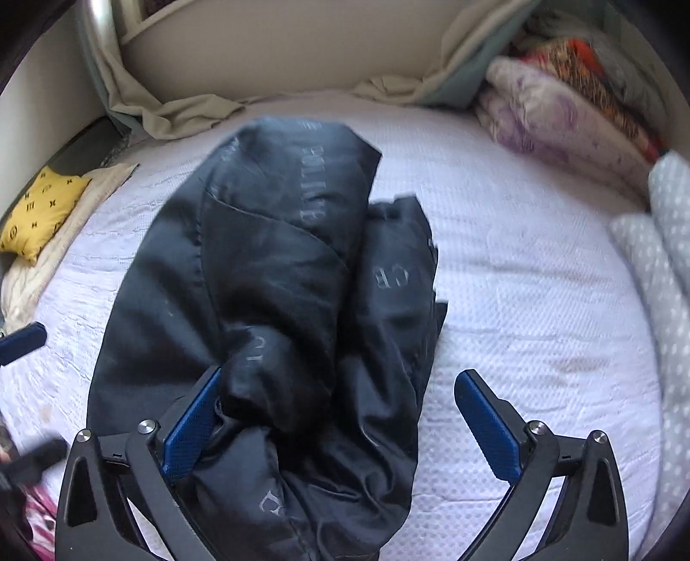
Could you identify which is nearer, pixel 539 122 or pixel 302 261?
pixel 302 261

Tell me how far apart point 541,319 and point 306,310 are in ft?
0.810

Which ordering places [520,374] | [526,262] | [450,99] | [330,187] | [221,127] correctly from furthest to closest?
[221,127]
[450,99]
[526,262]
[520,374]
[330,187]

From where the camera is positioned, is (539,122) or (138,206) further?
(138,206)

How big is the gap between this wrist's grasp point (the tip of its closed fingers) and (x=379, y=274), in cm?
5.1

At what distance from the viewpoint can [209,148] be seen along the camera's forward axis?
51.8 cm

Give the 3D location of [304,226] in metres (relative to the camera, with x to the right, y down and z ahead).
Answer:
(-0.016, -0.032, 0.119)

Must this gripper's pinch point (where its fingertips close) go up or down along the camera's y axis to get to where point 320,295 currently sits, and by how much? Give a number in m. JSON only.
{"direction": "up", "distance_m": 0.037}

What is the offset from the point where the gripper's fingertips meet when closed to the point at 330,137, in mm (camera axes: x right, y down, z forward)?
(-7, -136, 18)

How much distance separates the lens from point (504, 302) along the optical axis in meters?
0.234

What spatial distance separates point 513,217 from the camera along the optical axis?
11.73 inches

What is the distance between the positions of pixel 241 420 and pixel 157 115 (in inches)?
39.00

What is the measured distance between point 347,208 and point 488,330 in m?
0.181

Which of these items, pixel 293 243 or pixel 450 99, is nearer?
pixel 293 243

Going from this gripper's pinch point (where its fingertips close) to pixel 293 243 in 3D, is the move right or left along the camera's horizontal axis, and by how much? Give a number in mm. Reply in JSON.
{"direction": "left", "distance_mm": 22}

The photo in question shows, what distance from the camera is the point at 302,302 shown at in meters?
0.107

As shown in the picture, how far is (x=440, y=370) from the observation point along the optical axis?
210 mm

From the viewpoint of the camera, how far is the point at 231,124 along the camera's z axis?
59.0 centimetres

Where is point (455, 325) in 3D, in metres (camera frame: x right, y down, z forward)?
(0.107, 0.027, 0.231)

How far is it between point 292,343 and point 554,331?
0.846ft

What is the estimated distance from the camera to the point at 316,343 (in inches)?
4.13

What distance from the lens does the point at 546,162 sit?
377 millimetres

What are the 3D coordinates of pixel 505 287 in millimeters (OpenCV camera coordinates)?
(174, -9, 244)

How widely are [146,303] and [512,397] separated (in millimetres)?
271

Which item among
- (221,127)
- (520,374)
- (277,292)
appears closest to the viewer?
(277,292)

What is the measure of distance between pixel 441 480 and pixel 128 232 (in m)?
0.609

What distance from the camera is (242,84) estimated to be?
64.7cm
